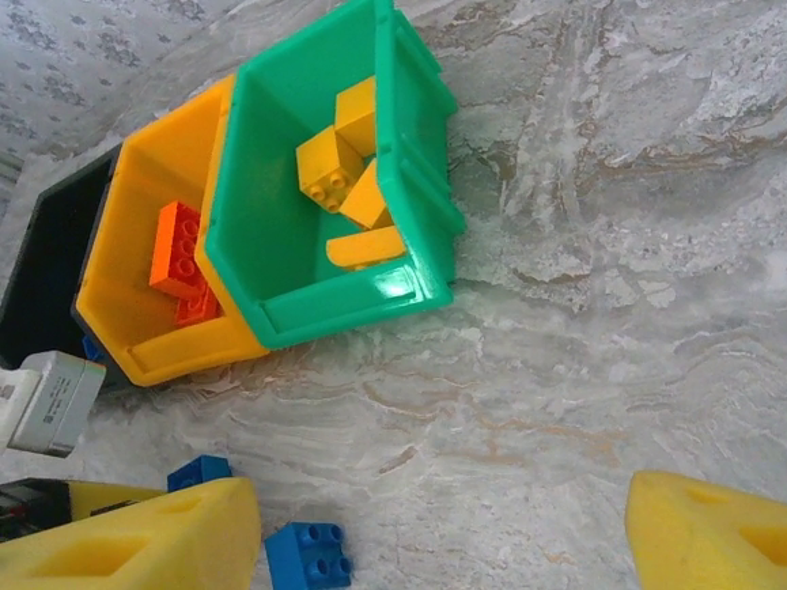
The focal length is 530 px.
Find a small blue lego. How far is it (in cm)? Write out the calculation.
Location: (309, 567)
Edges: (269, 569), (342, 555)
Span in the image = sqrt((342 - 269)^2 + (569 - 555)^2) = 74 px
Physical span ≈ 3.5 cm
Distance = focal length * physical span / span in the image = 530 * 3.5 / 74 = 25.1 cm
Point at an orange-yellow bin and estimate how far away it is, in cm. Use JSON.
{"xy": [170, 159], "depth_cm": 40.0}
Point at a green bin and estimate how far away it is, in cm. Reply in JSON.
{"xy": [267, 237], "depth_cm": 31.2}
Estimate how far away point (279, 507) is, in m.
0.297
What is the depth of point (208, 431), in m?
0.350
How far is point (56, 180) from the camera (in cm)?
66.5
